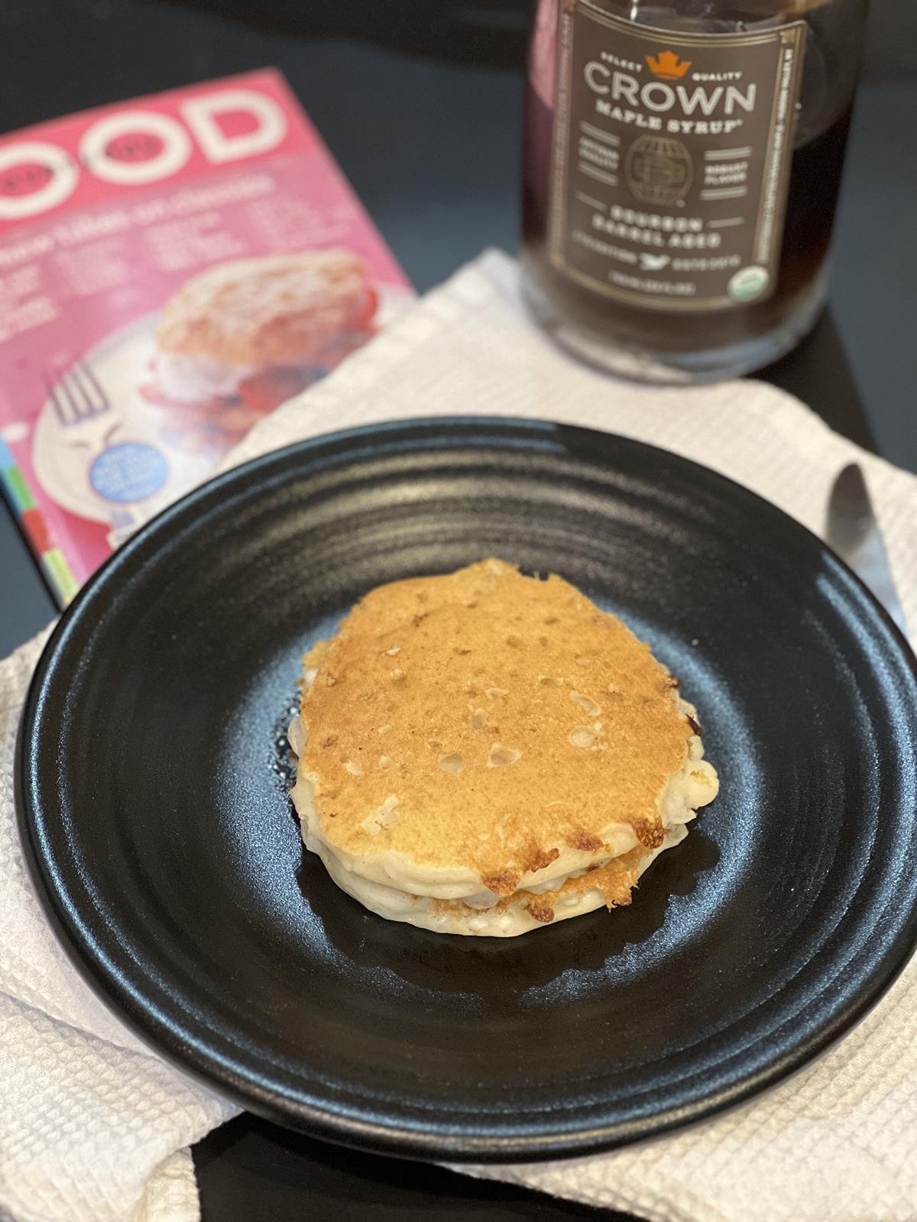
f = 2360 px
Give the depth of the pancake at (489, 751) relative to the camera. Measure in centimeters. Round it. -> Relative to the camera, the pancake at (489, 751) sits at a depth of 62 centimeters.
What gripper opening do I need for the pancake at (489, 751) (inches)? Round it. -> A gripper closing on the pancake at (489, 751) needs an opening of about 4 inches.
